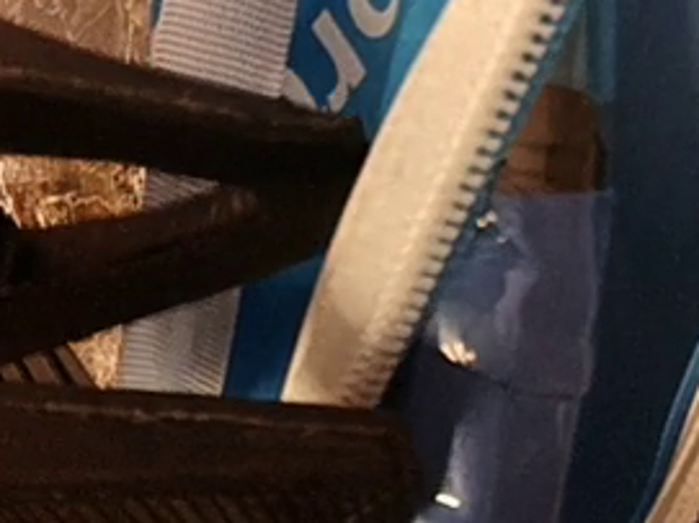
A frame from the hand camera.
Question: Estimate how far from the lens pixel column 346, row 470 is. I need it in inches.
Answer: The camera is 3.1 in from pixel column 346, row 470.

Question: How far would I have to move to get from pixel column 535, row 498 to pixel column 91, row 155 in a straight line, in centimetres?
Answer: That's roughly 5.8 cm.

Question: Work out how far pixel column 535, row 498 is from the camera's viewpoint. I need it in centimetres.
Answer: It's about 8.2 cm away.

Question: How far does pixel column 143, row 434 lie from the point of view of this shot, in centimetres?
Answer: Roughly 7.2 cm from the viewpoint.

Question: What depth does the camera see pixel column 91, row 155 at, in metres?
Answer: About 0.093 m.

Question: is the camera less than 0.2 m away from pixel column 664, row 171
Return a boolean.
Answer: True

